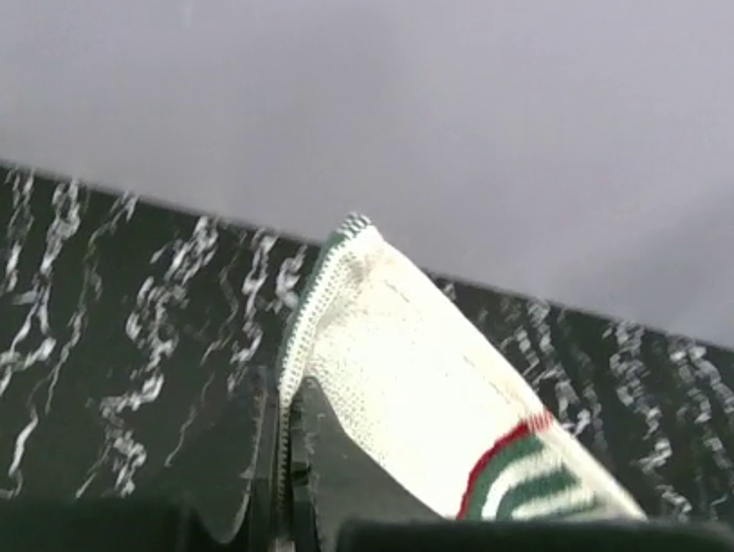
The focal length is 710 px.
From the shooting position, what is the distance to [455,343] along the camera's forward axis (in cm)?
16.9

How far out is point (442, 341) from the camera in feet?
0.55

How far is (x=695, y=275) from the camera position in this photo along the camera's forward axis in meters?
0.96

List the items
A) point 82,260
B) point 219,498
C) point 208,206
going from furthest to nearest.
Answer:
point 208,206, point 82,260, point 219,498

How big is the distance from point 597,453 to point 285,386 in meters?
0.77

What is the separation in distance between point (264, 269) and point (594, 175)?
392 millimetres

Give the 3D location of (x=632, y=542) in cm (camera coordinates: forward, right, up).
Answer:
(3.4, 1.2, -1.2)

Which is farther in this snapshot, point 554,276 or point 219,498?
point 554,276

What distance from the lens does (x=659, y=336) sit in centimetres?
102.2

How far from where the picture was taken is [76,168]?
78.5 cm

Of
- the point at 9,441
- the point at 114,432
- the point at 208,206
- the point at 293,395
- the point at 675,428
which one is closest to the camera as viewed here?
the point at 293,395

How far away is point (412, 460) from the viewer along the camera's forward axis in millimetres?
167

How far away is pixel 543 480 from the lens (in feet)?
0.60

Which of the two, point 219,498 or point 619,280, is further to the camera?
point 619,280

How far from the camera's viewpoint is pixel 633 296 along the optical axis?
0.99m

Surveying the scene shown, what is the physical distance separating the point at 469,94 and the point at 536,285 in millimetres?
323

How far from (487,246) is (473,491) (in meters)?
0.75

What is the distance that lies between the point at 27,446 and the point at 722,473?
782 millimetres

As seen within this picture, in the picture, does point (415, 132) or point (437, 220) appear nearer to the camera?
point (415, 132)

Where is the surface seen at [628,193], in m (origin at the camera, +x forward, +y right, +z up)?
(0.855, 0.303, 0.095)

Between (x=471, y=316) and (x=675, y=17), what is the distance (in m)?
0.39

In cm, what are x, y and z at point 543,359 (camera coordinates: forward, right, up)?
(89.5, 21.7, -10.5)

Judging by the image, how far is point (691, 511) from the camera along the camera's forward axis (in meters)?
0.81
